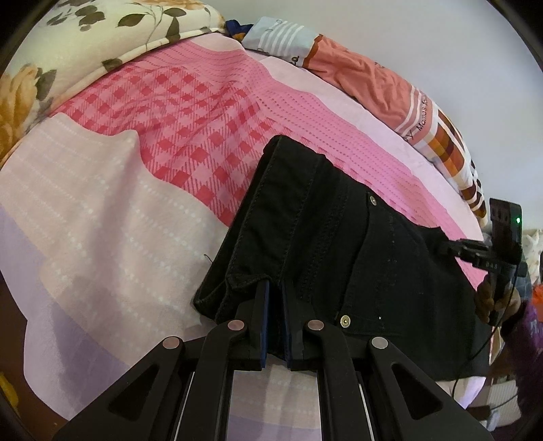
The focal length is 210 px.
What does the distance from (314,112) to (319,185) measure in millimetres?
206

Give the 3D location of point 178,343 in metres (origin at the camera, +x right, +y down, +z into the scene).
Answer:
(-0.037, 0.045, 0.068)

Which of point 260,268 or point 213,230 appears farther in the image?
point 213,230

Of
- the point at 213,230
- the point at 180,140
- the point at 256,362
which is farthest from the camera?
the point at 180,140

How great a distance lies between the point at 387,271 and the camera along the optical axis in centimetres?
17.2

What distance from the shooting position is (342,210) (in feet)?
0.516

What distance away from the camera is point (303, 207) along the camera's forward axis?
0.142 metres

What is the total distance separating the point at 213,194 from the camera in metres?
0.156

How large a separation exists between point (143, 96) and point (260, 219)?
22.1 cm

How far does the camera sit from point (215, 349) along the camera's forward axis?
6.4 cm

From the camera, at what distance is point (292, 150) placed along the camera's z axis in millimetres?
153

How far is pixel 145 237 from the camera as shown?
130 mm

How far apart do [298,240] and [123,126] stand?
0.189 meters

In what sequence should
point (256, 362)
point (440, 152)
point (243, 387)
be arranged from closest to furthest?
point (256, 362) → point (243, 387) → point (440, 152)

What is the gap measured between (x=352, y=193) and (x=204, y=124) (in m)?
0.153

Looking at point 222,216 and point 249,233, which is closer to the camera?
point 249,233

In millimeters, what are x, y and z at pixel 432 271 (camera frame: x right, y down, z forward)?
(214, 55, 215)

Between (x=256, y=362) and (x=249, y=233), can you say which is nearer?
(x=256, y=362)

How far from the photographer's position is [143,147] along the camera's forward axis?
0.148 meters

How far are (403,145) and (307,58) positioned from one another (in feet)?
0.985

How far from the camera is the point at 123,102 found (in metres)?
0.165

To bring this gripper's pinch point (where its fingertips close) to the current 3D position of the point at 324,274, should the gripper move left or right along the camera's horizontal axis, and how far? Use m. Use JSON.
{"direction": "right", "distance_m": 0.036}

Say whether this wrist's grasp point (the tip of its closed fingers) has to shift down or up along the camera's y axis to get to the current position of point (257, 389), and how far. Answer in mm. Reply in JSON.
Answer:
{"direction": "down", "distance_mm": 75}

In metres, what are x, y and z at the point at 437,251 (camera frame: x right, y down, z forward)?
(0.245, 0.032, 0.239)

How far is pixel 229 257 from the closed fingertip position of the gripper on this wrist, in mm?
33

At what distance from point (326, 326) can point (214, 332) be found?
0.148 feet

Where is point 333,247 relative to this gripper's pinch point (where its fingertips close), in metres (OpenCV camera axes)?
(0.045, -0.022, 0.016)
